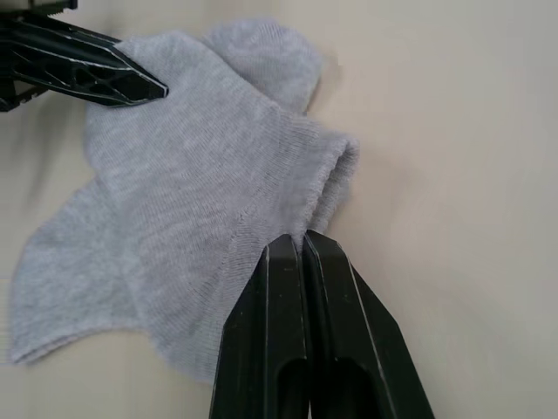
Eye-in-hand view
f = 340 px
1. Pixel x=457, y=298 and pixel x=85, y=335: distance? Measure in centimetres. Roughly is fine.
13 centimeters
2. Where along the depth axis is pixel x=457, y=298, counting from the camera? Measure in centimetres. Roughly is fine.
9 centimeters
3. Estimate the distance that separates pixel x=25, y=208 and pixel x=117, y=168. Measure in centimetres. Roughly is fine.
8 centimeters
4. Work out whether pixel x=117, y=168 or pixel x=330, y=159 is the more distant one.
Pixel x=117, y=168
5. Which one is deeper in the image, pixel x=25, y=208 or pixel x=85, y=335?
Pixel x=25, y=208
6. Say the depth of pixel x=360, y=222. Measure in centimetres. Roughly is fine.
10 centimeters
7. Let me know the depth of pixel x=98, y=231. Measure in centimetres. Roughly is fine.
14 centimeters
